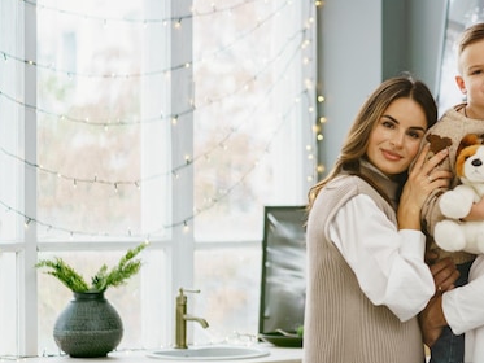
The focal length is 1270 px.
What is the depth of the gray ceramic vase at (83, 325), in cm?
471.9
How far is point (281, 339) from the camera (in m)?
5.168
